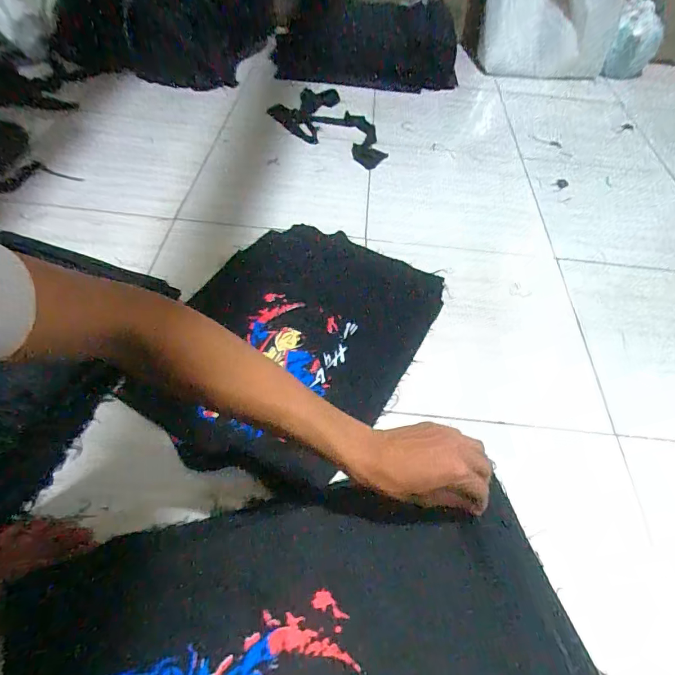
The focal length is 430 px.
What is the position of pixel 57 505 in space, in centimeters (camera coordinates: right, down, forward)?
(-35.7, 21.4, 53.6)

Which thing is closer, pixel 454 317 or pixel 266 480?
pixel 266 480

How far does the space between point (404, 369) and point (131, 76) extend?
1.233 metres

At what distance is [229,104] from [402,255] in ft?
2.296

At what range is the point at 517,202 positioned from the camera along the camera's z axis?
1029 mm

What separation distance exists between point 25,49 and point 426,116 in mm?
1091

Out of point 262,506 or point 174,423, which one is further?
point 174,423

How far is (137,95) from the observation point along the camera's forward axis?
47.50 inches

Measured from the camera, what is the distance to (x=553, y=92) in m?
1.568

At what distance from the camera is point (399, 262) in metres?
0.873

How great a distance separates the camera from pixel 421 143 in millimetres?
1154

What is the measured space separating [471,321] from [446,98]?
3.158ft

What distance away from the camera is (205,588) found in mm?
523

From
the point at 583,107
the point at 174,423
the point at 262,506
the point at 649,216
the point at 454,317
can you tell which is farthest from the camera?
the point at 583,107

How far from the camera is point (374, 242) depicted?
2.944 ft

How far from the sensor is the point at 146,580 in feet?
1.697

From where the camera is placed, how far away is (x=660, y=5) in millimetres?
1460

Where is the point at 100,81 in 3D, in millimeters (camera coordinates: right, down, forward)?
(-653, -702, 1182)

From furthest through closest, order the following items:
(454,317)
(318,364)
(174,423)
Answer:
1. (454,317)
2. (318,364)
3. (174,423)

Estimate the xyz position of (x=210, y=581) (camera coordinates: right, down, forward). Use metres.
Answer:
(-0.159, 0.307, 0.527)

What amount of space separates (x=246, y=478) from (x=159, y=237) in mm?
547

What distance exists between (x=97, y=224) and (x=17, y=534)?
0.596 m

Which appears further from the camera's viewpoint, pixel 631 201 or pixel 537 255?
pixel 631 201
